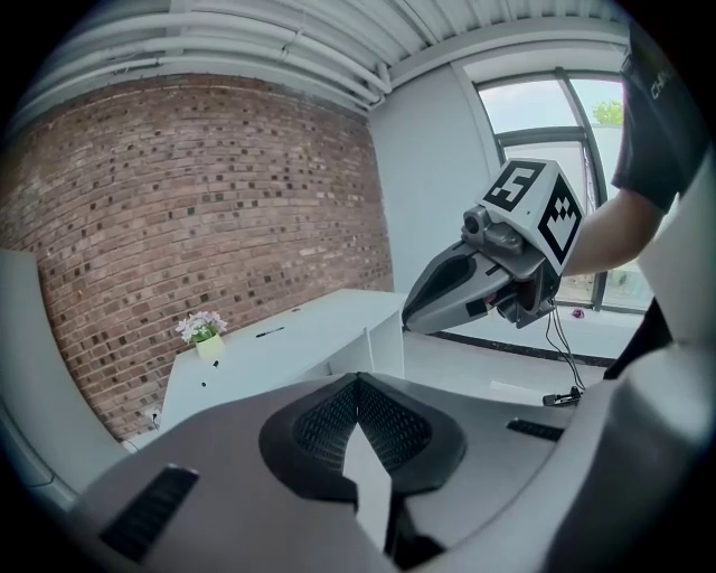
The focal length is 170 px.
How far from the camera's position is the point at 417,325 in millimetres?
156

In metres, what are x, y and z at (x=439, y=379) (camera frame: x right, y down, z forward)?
(0.653, 0.746, 1.198)

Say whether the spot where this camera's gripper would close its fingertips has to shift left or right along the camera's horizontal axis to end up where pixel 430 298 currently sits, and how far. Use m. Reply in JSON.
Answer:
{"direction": "right", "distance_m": 0.062}

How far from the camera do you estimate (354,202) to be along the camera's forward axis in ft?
4.819

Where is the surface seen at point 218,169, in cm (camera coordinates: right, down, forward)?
(-81.9, -69.7, 70.7)

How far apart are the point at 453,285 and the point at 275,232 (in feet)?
3.715

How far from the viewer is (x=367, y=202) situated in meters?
1.585

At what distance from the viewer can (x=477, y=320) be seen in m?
1.422

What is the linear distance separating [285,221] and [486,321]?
1888mm

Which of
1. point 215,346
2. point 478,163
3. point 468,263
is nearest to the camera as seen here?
point 468,263

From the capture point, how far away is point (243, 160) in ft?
2.611

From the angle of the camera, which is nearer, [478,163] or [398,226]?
[478,163]

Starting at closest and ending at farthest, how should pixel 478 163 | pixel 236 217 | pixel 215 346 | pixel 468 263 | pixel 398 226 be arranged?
pixel 468 263, pixel 215 346, pixel 236 217, pixel 478 163, pixel 398 226

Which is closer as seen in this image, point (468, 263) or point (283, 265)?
point (468, 263)

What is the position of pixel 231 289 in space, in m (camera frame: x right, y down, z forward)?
(-0.739, 0.009, 0.854)

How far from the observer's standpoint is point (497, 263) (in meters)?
0.121

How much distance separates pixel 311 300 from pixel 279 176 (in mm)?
918

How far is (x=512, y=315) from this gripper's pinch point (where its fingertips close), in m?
0.165

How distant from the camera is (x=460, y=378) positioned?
1154mm

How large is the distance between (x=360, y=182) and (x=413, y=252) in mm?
885

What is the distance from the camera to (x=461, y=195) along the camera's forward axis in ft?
4.094

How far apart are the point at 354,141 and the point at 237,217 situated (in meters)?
1.372

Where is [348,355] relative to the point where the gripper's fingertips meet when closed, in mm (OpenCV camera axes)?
(-69, 375, 922)

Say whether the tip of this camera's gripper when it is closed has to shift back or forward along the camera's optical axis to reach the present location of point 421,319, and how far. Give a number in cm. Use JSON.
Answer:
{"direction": "forward", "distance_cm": 4.2}

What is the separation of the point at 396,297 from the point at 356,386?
0.982m

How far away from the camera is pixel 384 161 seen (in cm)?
159.2

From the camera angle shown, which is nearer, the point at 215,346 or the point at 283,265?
the point at 215,346
